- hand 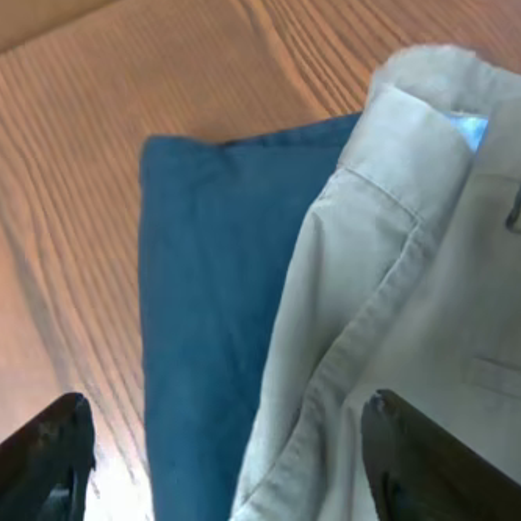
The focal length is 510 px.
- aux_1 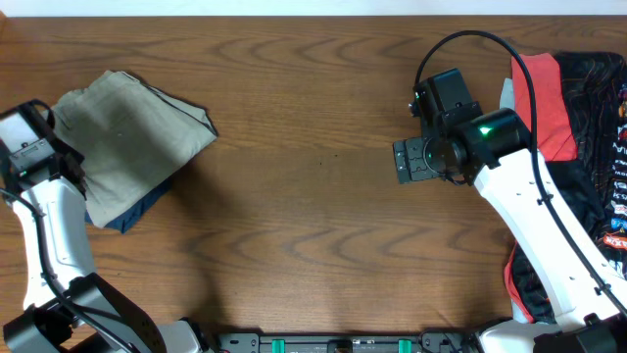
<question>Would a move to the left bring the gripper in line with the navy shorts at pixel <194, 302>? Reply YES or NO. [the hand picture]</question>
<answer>YES</answer>
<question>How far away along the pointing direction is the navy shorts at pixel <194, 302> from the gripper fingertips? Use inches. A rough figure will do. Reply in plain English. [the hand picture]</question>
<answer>Looks like 6 inches.</answer>
